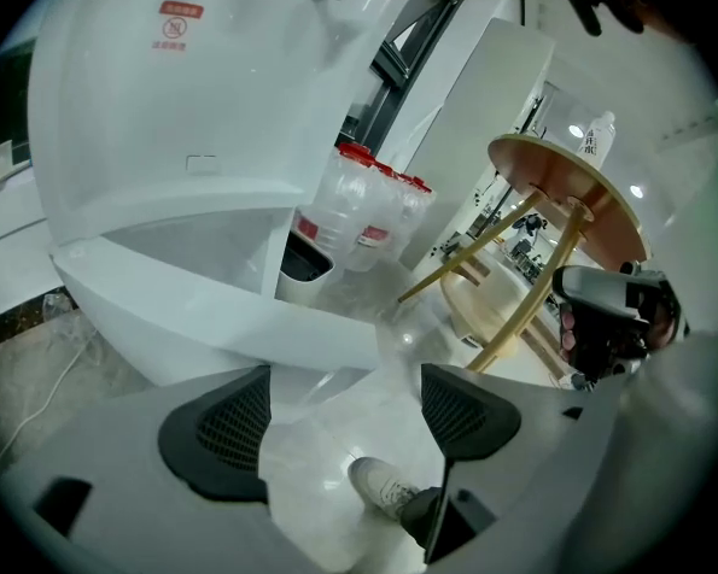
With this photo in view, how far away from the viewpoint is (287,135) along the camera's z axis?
6.43 inches

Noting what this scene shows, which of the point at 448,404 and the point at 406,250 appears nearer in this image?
the point at 448,404

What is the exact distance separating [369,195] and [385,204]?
0.177 meters

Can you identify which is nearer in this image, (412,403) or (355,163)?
(355,163)

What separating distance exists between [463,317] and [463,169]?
868 millimetres

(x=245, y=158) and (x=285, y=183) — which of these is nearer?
(x=245, y=158)

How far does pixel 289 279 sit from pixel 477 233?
2.715 m

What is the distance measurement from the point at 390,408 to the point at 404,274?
2.612 feet

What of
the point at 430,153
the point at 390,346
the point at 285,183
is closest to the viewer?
the point at 285,183

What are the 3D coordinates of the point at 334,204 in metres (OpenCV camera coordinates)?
(-0.069, -0.242, 0.499)

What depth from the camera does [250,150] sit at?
14.8cm

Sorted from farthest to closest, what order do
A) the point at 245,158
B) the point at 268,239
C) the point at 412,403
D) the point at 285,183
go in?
1. the point at 412,403
2. the point at 268,239
3. the point at 285,183
4. the point at 245,158

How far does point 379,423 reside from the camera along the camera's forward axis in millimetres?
435

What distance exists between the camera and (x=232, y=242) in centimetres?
31.2

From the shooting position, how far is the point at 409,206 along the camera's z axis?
879 mm

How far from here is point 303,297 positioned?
18.49 inches

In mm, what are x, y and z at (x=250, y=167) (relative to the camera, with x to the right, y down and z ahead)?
(-122, -136, 162)

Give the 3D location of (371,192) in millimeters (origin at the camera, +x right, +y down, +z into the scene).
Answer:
(41, -302, 538)

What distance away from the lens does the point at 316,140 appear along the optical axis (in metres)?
0.178

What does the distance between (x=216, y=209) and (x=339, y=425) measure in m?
0.501

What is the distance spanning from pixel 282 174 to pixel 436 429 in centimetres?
28.3

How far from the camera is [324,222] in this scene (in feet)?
1.747

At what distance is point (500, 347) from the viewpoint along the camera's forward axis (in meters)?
0.394
